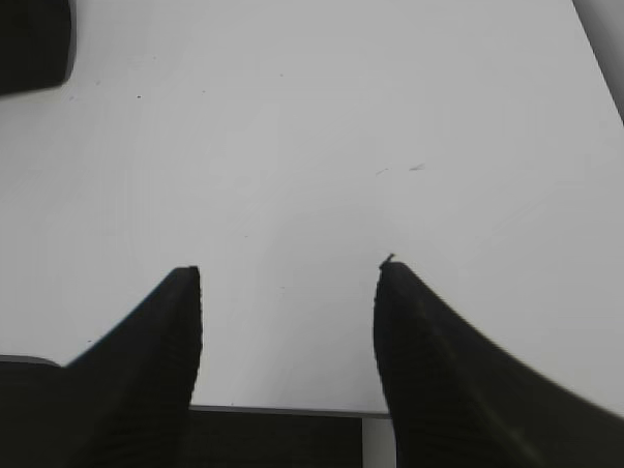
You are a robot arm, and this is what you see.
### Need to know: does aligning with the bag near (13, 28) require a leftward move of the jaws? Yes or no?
yes

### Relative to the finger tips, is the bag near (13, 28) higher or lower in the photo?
Higher.

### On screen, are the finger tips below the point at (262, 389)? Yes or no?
No.

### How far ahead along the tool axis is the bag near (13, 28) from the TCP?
Approximately 0.312 meters.

